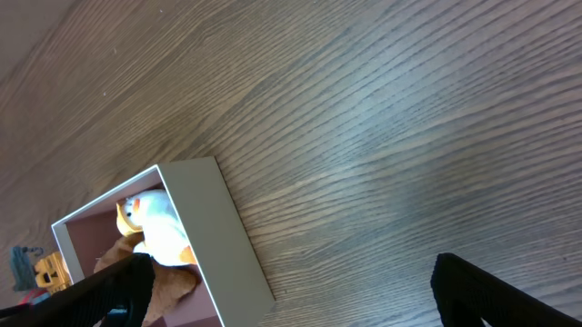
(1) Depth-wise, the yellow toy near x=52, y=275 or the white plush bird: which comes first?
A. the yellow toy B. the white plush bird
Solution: B
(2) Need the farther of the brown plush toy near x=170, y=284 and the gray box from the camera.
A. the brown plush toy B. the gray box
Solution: A
